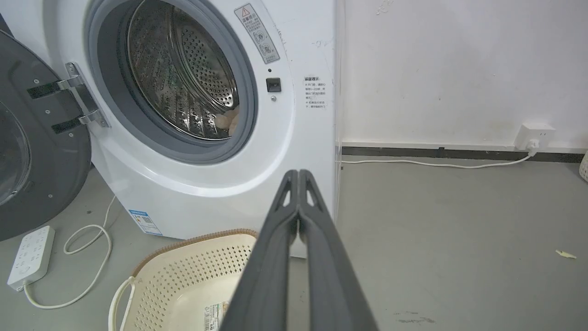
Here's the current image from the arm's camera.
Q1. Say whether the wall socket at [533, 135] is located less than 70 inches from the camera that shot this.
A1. Yes

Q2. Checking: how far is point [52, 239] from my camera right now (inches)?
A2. 30.0 inches

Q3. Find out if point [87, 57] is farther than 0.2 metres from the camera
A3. Yes

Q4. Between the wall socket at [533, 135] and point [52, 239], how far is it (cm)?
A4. 175.4 centimetres

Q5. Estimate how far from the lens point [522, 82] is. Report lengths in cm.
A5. 69.8 centimetres

